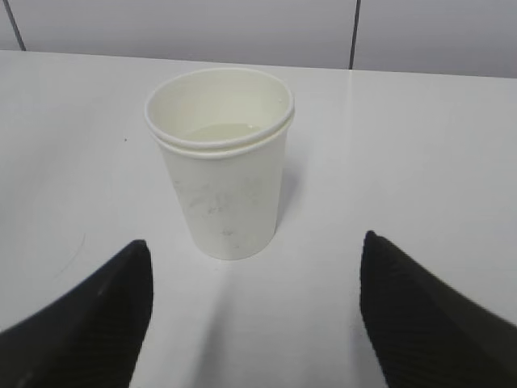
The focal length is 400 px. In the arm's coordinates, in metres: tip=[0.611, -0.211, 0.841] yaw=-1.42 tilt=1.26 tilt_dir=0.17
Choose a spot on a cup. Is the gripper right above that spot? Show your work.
Cup: at (222, 186)
Spot straight below the gripper: (261, 377)
Error right in the picture ≈ -0.015 m
Error up in the picture ≈ 0.061 m
Picture right, in the arm's axes = (cos(yaw), sin(yaw)) = (cos(-1.42), sin(-1.42)) = (0.150, -0.989)
Picture up, in the arm's axes = (-sin(yaw), cos(yaw)) = (0.989, 0.150)
Move = error right × picture right + error up × picture up = -0.015 × (0.150, -0.989) + 0.061 × (0.989, 0.150) = (0.058, 0.024) m
Target = tip + move = (0.611, -0.211) + (0.058, 0.024) = (0.669, -0.187) m
Distance to move = √(0.058² + 0.024²) = 0.063 m
Lined up (within 0.02 m)? 0.063 ≥ 0.02, so no
